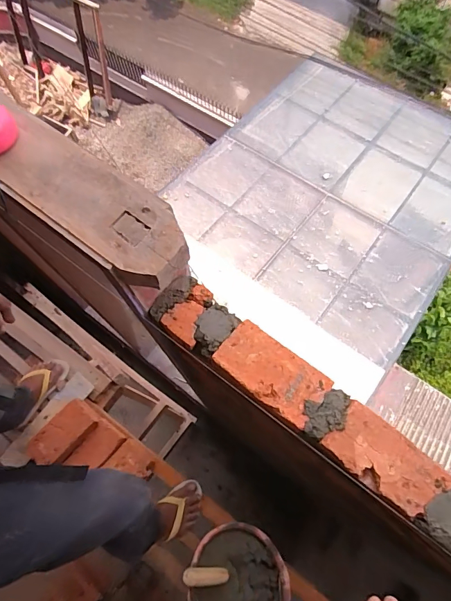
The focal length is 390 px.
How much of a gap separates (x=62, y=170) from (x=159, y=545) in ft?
3.411

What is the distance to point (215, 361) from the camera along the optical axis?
0.689 metres

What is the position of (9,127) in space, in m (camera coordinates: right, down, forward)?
(-0.337, -0.271, 0.623)

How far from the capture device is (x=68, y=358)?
54.12 inches

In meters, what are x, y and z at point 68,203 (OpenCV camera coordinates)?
(-0.234, -0.145, 0.592)

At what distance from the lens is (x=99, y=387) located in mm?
1317

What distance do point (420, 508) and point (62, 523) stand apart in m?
0.534

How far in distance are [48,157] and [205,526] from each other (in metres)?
1.027

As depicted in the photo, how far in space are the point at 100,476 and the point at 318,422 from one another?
1.295 ft

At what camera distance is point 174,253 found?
547 millimetres

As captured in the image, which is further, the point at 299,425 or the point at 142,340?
the point at 142,340

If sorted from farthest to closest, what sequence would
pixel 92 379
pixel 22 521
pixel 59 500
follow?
pixel 92 379 > pixel 59 500 > pixel 22 521

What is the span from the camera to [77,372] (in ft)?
4.353

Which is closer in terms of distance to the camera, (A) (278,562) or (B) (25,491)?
(B) (25,491)

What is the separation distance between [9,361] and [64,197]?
102.5 cm

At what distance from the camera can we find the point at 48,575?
2.099 m

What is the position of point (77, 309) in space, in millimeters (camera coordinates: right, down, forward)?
(-981, 64, 2627)

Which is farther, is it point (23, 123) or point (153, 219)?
point (23, 123)

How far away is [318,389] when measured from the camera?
0.659 m

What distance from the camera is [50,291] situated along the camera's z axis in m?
2.535

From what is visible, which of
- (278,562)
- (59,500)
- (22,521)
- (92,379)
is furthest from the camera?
(92,379)

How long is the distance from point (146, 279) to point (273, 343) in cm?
26.7

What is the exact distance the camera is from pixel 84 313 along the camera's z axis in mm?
2661
